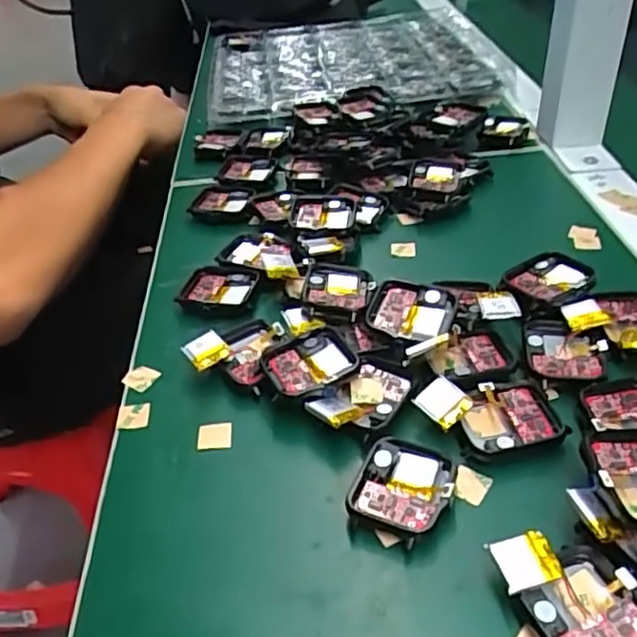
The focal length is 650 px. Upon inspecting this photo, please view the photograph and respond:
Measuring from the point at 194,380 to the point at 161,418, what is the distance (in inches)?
1.17

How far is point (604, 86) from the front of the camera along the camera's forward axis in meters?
0.483

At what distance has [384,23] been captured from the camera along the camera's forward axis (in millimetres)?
777

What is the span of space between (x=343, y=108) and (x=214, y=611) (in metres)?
0.404

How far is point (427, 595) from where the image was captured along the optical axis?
0.785ft

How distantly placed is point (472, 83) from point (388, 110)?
0.427 feet

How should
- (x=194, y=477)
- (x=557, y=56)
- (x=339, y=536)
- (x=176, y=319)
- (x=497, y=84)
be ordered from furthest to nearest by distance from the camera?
(x=497, y=84)
(x=557, y=56)
(x=176, y=319)
(x=194, y=477)
(x=339, y=536)

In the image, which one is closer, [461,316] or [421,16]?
[461,316]

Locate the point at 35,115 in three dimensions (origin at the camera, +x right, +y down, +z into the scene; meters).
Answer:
(-0.344, -0.247, 0.795)

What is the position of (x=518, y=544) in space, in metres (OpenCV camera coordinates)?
(0.072, 0.081, 0.234)

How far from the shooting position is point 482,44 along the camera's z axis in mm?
674

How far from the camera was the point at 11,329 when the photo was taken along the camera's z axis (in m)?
0.451

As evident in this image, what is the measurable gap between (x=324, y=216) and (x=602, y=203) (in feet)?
0.637

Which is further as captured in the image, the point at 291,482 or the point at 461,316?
the point at 461,316

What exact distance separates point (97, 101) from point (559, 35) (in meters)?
0.513

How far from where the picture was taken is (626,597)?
0.727 ft

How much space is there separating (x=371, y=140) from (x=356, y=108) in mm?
44

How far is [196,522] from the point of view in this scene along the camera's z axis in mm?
272

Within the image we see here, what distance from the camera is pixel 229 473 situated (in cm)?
29.3

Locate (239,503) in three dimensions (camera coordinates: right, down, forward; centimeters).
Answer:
(-3.3, 7.8, 27.8)

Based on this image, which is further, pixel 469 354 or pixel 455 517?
pixel 469 354

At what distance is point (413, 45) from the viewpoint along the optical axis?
2.295ft

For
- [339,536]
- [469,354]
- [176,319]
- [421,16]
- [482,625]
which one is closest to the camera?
[482,625]
